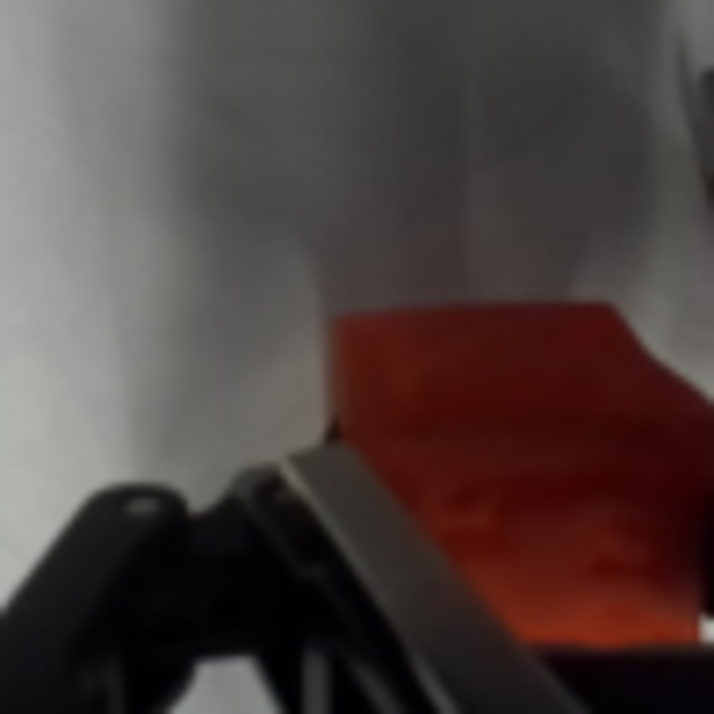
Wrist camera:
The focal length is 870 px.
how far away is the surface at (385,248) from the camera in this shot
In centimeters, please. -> 19.8 cm
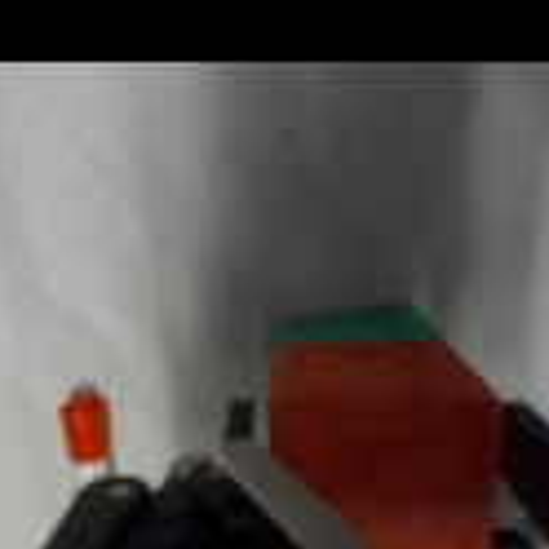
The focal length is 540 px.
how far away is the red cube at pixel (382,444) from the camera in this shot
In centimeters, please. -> 12.7 cm
